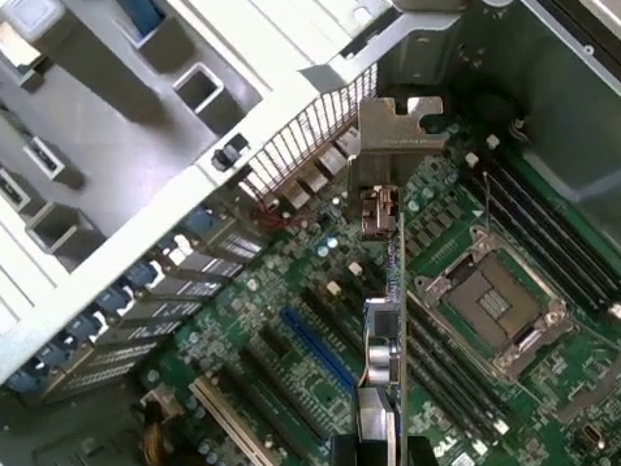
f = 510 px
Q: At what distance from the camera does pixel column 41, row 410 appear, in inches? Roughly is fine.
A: From the viewpoint of this photo, pixel column 41, row 410 is 11 inches away.
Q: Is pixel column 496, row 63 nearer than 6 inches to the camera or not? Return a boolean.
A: false
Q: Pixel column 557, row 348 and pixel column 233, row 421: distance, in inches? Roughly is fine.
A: The distance of pixel column 557, row 348 from pixel column 233, row 421 is about 9 inches.
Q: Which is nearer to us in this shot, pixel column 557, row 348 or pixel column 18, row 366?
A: When pixel column 557, row 348 and pixel column 18, row 366 are compared by distance to the camera, the closer is pixel column 18, row 366.
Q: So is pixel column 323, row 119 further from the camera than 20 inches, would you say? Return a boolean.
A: false
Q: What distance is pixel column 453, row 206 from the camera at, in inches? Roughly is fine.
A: Relative to the camera, pixel column 453, row 206 sits at a depth of 15 inches.
